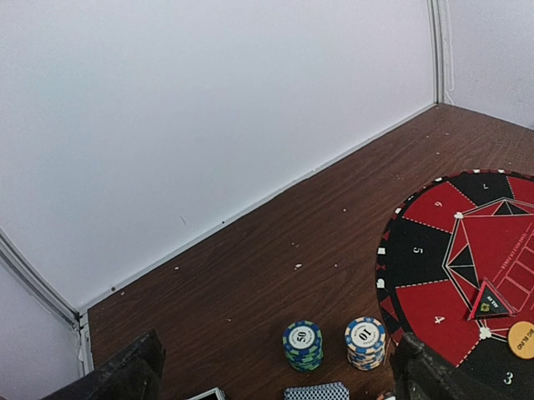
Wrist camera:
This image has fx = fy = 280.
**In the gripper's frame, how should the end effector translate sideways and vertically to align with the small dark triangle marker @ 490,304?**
right by 26.2 cm, down by 12.8 cm

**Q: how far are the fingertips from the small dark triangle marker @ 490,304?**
about 31.9 cm

